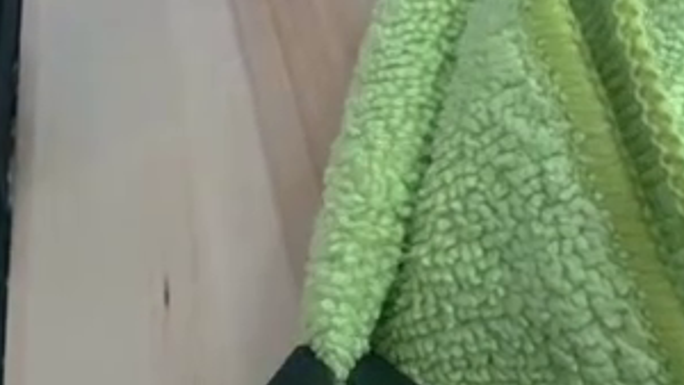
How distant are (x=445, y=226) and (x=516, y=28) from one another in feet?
0.115

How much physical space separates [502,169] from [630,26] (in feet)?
0.092

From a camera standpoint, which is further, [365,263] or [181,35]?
[181,35]

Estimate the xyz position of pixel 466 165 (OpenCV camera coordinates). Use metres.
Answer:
(0.019, -0.004, 0.116)

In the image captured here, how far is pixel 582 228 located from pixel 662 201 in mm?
11

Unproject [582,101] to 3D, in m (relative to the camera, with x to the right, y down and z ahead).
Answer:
(0.035, -0.013, 0.114)

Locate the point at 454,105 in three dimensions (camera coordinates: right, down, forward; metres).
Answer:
(0.018, -0.014, 0.123)

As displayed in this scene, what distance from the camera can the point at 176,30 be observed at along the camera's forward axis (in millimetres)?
169

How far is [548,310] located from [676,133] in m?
0.030

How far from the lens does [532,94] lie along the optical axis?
11.7 centimetres

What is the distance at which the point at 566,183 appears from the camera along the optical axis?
0.110m

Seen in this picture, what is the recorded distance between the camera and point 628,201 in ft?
0.348

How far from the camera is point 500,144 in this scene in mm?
115

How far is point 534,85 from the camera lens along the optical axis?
4.62 inches

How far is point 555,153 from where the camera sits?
4.40 inches

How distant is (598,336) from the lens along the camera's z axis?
100 mm

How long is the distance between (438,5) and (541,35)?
0.020 m

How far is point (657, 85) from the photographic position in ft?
0.361
